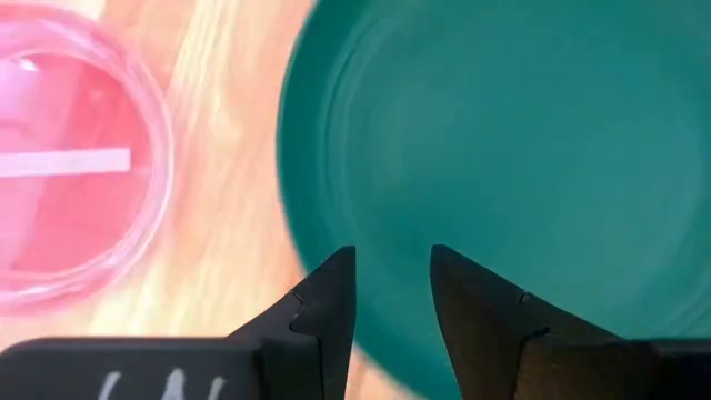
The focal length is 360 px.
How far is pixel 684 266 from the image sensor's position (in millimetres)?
178

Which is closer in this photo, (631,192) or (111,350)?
(111,350)

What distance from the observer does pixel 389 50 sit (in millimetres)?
184

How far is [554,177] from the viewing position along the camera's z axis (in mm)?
181

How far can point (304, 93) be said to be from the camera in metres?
0.171

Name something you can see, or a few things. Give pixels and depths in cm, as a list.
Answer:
- pink plate [67, 167]: 18.9 cm

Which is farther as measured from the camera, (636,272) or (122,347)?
(636,272)

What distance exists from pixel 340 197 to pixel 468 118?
0.251ft

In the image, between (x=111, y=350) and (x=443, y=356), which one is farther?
(x=443, y=356)

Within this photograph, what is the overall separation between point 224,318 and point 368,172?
0.345 feet

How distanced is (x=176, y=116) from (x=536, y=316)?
0.190 metres

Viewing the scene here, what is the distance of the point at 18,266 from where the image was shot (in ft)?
0.616

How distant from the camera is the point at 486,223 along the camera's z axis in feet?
0.595

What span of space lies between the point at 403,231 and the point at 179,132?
5.03 inches

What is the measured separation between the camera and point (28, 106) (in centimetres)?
19.0

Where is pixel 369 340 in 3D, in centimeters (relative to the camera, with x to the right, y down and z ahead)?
(0.5, 6.5, 17.0)

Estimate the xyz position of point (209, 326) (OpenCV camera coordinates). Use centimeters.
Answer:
(-7.7, 6.3, 18.5)

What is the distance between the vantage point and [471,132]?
0.183 meters
